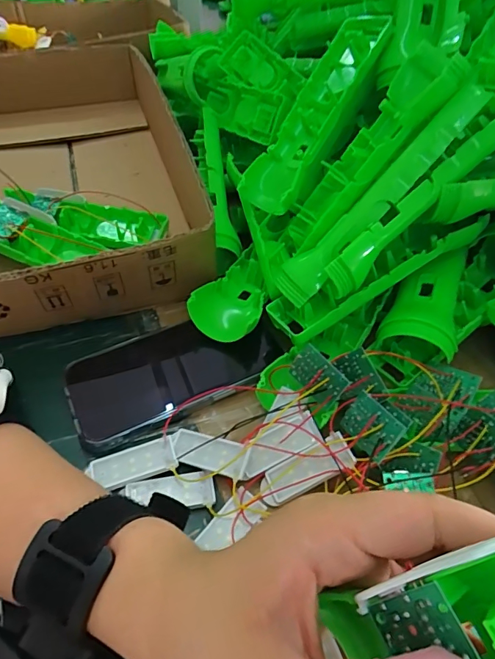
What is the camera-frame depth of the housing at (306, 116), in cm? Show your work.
Opposite edges: (385, 16), (258, 209)
True span across the view ≈ 18.0 cm
Apparent span = √((385 − 258)² + (209 − 16)²) = 231 px
Focal length ≈ 430 px
Distance = focal length × true span ÷ apparent span = 430 × 18.0 ÷ 231 = 33.5 cm
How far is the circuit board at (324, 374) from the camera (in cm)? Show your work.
Opposite edges: (296, 355), (339, 399)
True span across the view ≈ 3.8 cm
Apparent span = √((339 − 296)² + (399 − 355)²) = 62 px
Distance = focal length × true span ÷ apparent span = 430 × 3.8 ÷ 62 = 26.4 cm
